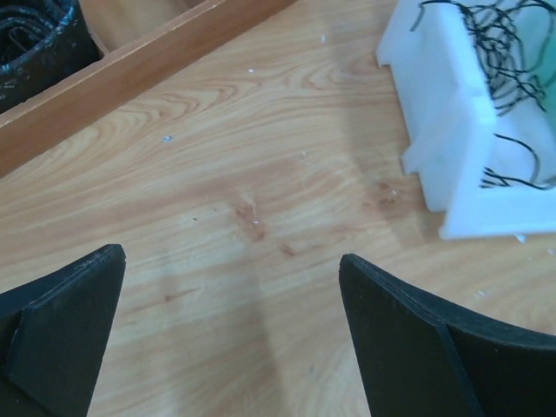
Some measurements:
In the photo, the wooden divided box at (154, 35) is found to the left of the gripper.
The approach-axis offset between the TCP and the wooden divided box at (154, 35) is 0.148 m.
